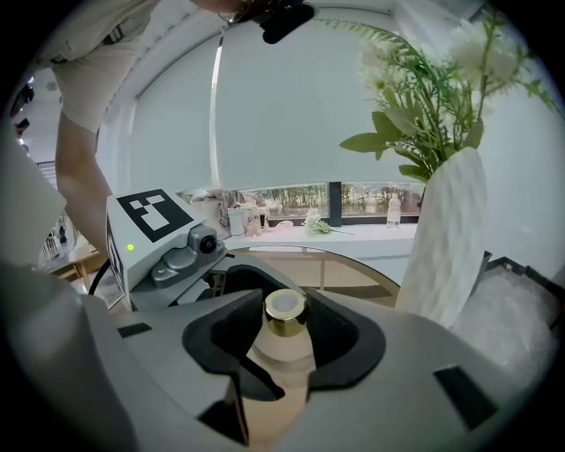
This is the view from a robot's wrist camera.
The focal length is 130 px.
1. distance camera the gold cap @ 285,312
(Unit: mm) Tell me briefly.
The distance from the camera to the gold cap @ 285,312 is 86 millimetres.
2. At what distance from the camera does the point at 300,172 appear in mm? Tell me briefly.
The z-distance from the camera to the point at 300,172 is 752 millimetres.
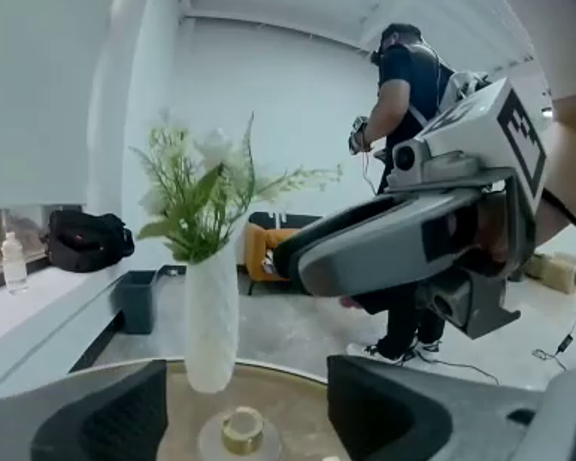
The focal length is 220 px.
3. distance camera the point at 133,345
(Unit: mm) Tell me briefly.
The distance from the camera to the point at 133,345 is 838 millimetres.
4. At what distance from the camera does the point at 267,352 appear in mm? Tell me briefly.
The z-distance from the camera to the point at 267,352 is 1033 millimetres.
